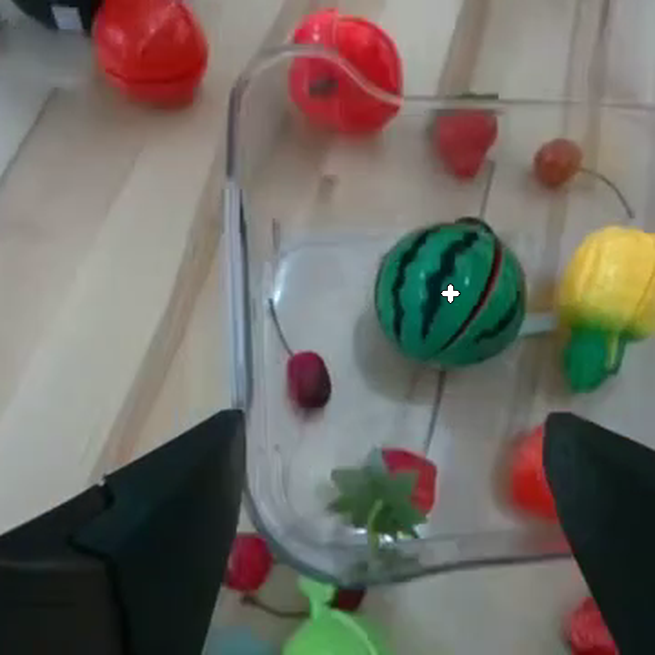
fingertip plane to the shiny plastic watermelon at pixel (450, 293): 119 millimeters
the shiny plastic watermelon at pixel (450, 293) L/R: right
